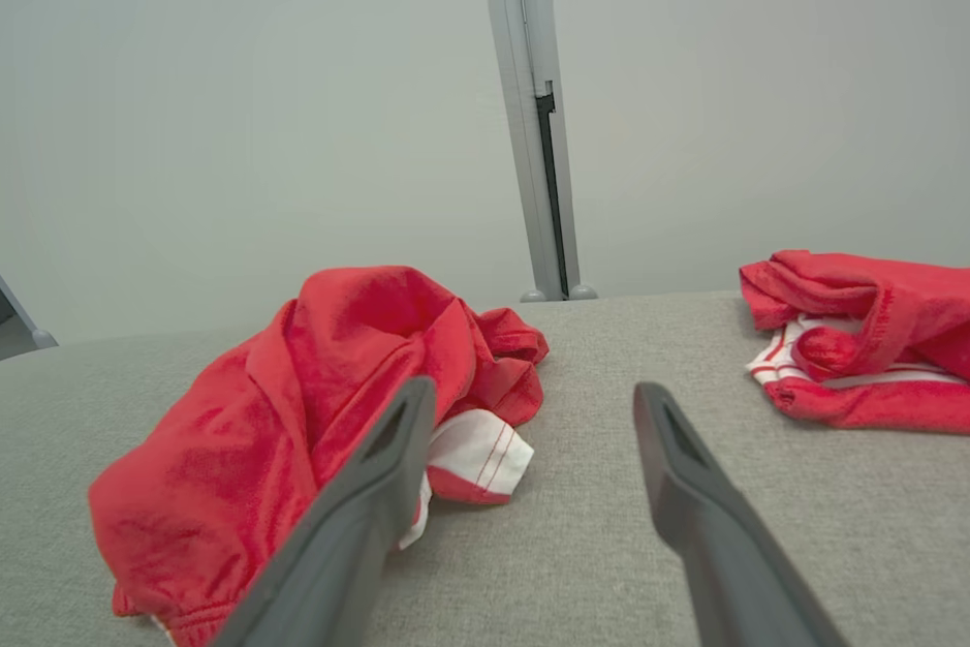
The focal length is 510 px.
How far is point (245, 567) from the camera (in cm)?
15.1
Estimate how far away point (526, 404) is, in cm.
27.3
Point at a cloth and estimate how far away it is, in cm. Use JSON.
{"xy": [199, 499], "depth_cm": 15.2}
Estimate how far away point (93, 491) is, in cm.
14.4
